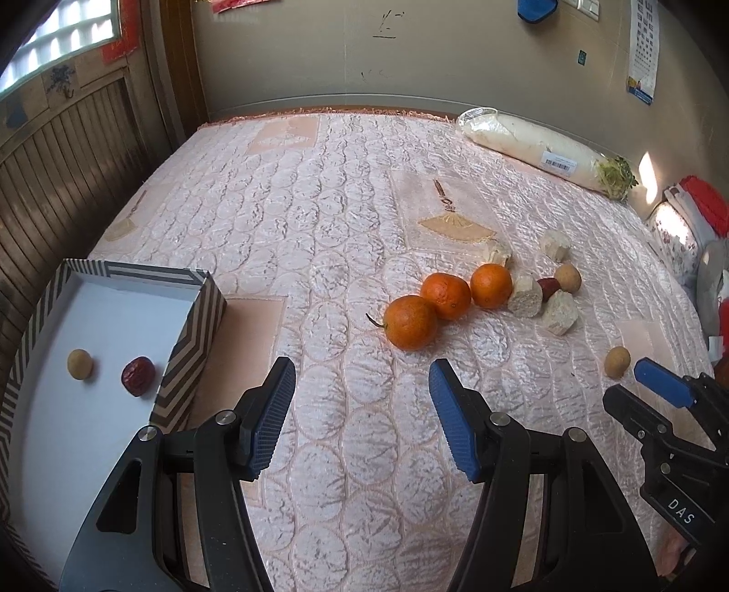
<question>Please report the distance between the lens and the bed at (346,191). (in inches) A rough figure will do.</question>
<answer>11 inches</answer>
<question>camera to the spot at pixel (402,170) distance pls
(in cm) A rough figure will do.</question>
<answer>31 centimeters</answer>
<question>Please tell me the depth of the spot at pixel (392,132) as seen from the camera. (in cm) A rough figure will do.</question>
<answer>38 centimeters</answer>
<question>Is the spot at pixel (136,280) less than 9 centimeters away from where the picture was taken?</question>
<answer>nope</answer>
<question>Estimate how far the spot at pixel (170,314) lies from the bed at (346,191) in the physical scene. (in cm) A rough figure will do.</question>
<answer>20 centimeters</answer>
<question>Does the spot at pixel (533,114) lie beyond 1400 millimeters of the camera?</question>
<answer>nope</answer>
